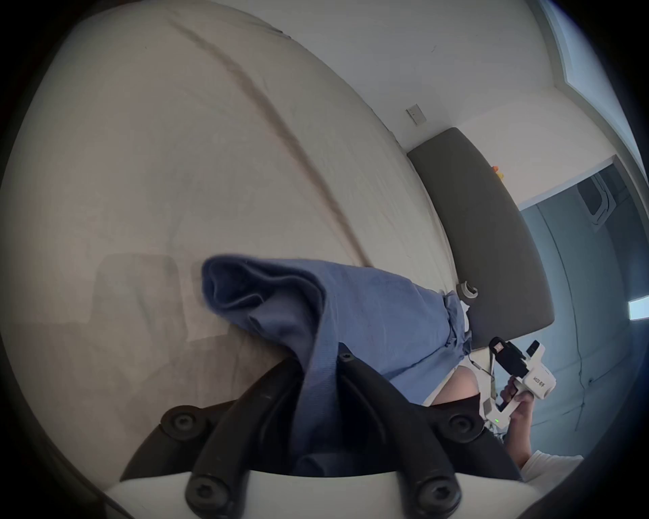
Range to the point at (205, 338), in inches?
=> It's about 3.1 in away.
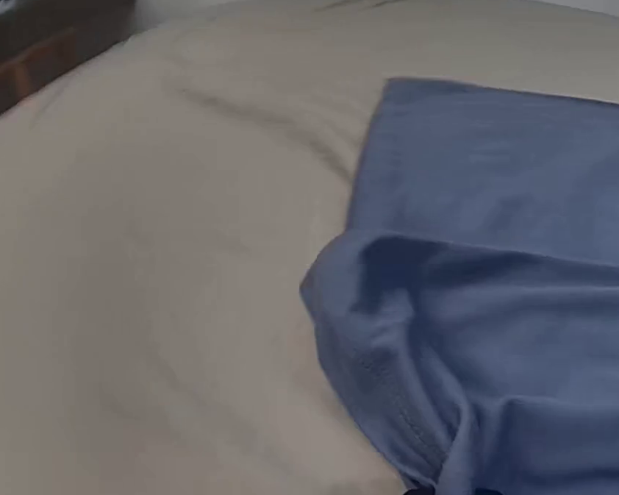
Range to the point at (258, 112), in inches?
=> It's about 13.8 in away.
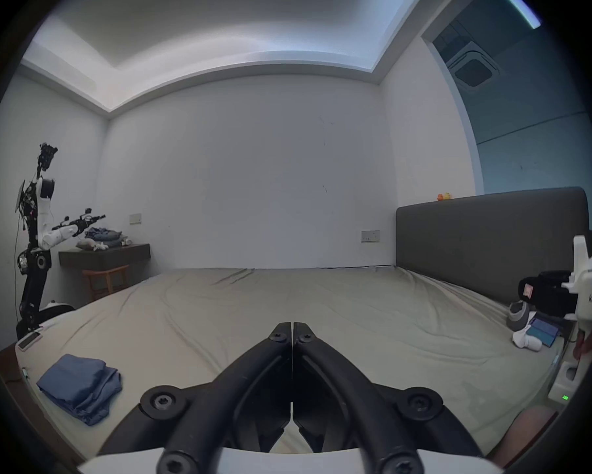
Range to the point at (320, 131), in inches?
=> It's about 56.5 in away.
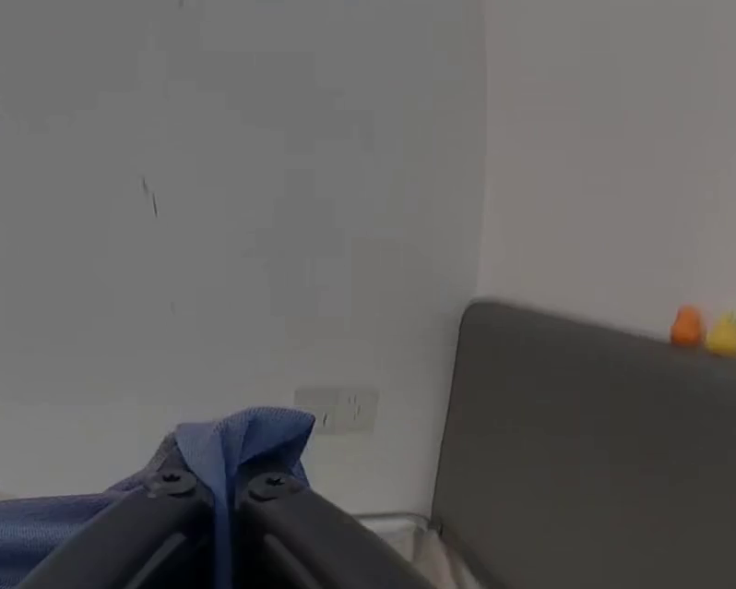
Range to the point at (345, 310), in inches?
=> It's about 40.3 in away.
